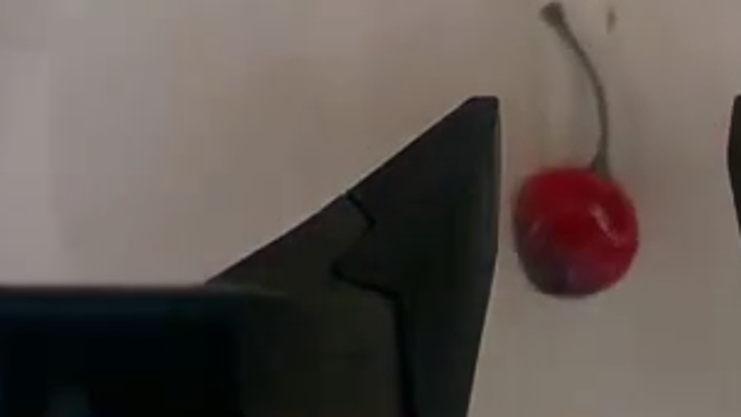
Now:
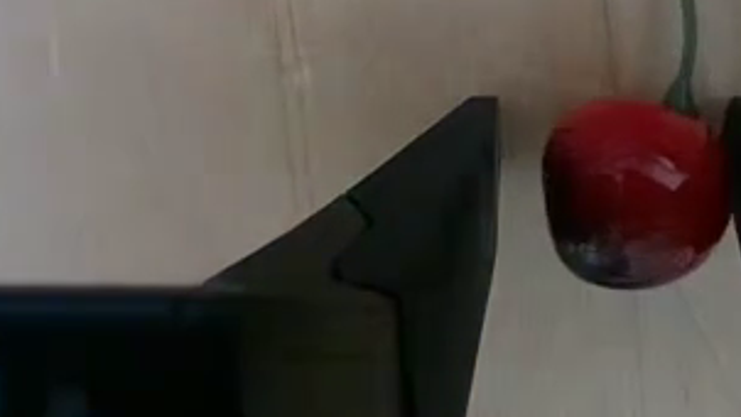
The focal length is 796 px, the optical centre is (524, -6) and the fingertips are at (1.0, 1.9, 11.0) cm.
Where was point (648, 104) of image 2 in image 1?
[581, 169]
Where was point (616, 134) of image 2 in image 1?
[560, 190]
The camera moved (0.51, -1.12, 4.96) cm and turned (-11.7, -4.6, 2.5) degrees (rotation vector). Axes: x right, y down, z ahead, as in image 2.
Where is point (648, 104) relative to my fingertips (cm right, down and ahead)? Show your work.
In image 1: (581, 169)
Lens distortion: small
Without the rotation = (581, 169) rotated by (11.7, 4.6, -2.5) degrees = (648, 1)
Shift in y = 1 - 104 = -103 px
Pixels from centre = 1 - (-6) = 7 px
Depth = (focal length * move down - pixels from centre * move ahead) / shift = (796 * (-1.12) - 7 * 4.96) / (-103) = (-891.52 - 34.72) / (-103) = -926.24 / (-103) = 9.0 cm
Right of the camera = (x - centre x) * depth / focal length = (648 - 524) * 9.0 / 796 = 1.4 cm
Down from the camera = (y - centre y) * depth / focal length = (104 - (-6)) * 9.0 / 796 = 1.2 cm
From the fingertips = (right, down, depth) - fingertips = (1.4, 1.2, 9.0) - (1.0, 1.9, 11.0) = (0.4, -0.7, -2.0) cm
Would the fingertips close on that exact spot? maybe
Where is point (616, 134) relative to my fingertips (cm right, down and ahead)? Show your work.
In image 1: (560, 190)
Lens distortion: small
Without the rotation = (560, 190) rotated by (11.7, 4.6, -2.5) degrees = (628, 21)
Shift in y = 21 - 134 = -113 px
Pixels from centre = 21 - (-6) = 27 px
Depth = (focal length * move down - pixels from centre * move ahead) / shift = (796 * (-1.12) - 27 * 4.96) / (-113) = (-891.52 - 133.92) / (-113) = -1025.44 / (-113) = 9.1 cm
Right of the camera = (x - centre x) * depth / focal length = (616 - 524) * 9.1 / 796 = 1.1 cm
Down from the camera = (y - centre y) * depth / focal length = (134 - (-6)) * 9.1 / 796 = 1.6 cm
From the fingertips = (right, down, depth) - fingertips = (1.1, 1.6, 9.1) - (1.0, 1.9, 11.0) = (0.1, -0.3, -1.9) cm
Would the fingertips close on that exact spot? yes
